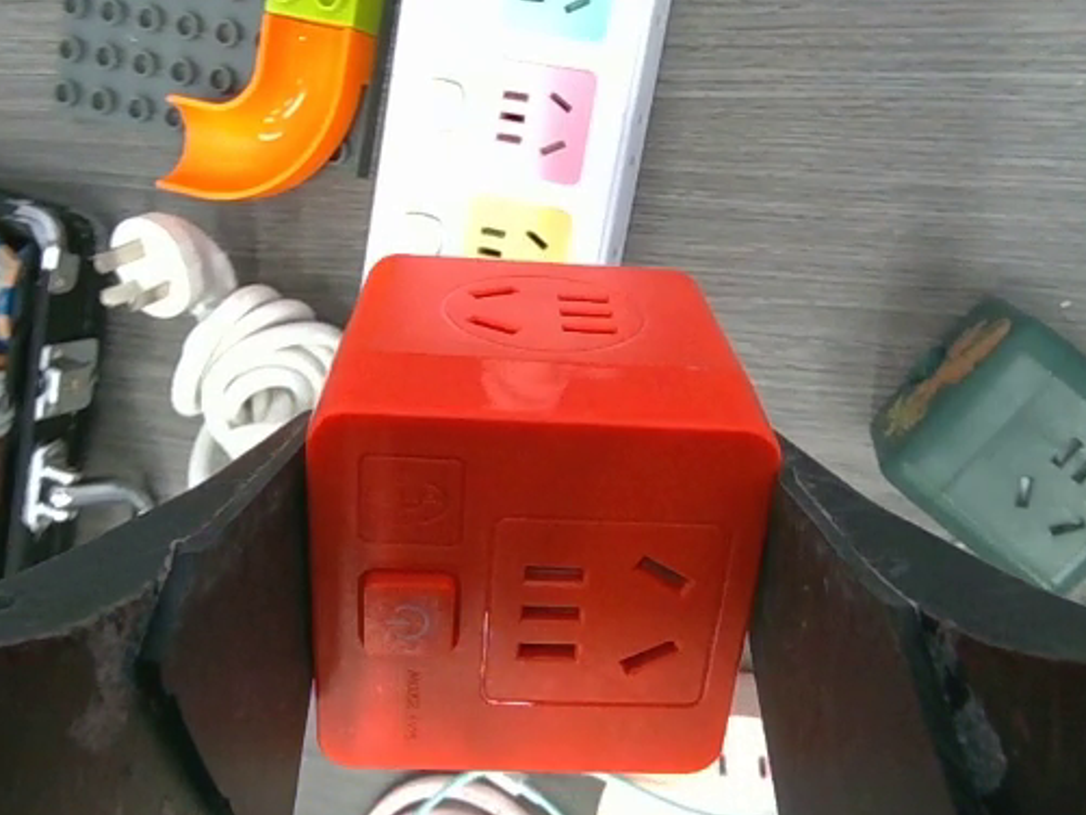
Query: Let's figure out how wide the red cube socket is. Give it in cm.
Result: 6
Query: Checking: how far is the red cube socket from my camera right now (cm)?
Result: 11
